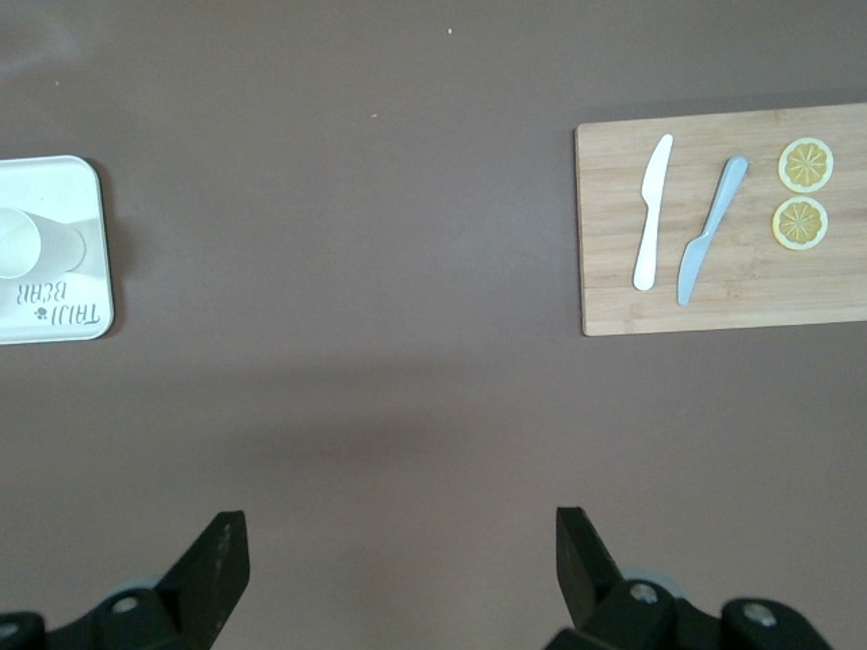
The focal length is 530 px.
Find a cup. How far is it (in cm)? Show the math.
Location: (34, 247)
Endpoints: (42, 217), (42, 276)
Apparent size = 276 − 217 = 59 px
Actual size ≈ 6.5 cm
Distance = focal length × actual size / apparent size = 530 × 6.5 / 59 = 58.4 cm
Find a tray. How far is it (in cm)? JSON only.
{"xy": [68, 183], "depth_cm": 62.8}
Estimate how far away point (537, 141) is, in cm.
59.8
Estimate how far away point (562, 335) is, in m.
0.615
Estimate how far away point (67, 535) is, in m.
0.668
